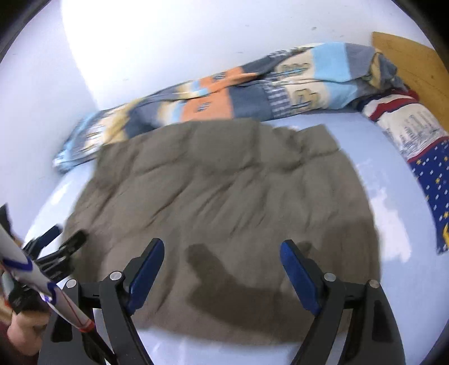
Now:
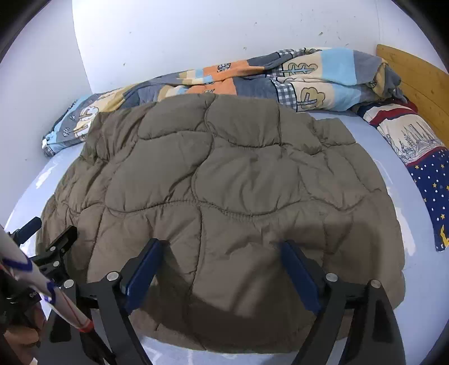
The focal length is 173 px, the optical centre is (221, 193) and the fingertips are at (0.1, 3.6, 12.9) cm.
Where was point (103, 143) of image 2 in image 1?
[107, 174]
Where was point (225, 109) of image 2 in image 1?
[204, 138]
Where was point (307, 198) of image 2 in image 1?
[267, 221]
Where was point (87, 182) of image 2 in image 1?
[97, 209]
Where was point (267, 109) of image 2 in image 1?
[242, 133]
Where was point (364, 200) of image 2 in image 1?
[333, 217]
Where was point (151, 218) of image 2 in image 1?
[139, 240]
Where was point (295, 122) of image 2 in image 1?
[272, 140]
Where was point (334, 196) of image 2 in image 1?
[298, 217]
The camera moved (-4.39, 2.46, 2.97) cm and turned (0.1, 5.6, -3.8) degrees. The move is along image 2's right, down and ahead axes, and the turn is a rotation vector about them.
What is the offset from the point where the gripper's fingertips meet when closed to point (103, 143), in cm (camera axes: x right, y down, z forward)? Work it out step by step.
In image 1: (107, 174)
Lens distortion: too large to triangulate
Depth ≈ 20.5 cm
Right of the camera ≈ -17.6 cm
Down from the camera ≈ -7.5 cm
Offset = (right, down, depth) - fingertips = (-17.6, -7.5, 20.5) - (0.1, 3.6, 12.9) = (-17.7, -11.1, 7.6) cm
Between the fingers? no
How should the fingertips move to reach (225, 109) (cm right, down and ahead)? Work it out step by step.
In image 1: (204, 138)
Lens distortion: small
With the camera's turn undone = (204, 138) rotated by (-0.1, -5.6, 3.8) degrees = (190, 136)
Disparity in x = 190 - 225 = -35 px
Pixels from centre = 190 - 221 = -31 px
Depth = (focal length · move right - pixels from centre · move ahead) / disparity = (173 · (-4.39) - (-31) · 2.97) / (-35) = (-759.47 - (-92.07)) / (-35) = -667.4 / (-35) = 19.1 cm
Right of the camera ≈ 0.4 cm
Down from the camera ≈ -10.2 cm
Offset = (right, down, depth) - fingertips = (0.4, -10.2, 19.1) - (0.1, 3.6, 12.9) = (0.3, -13.8, 6.2) cm
Between the fingers? no
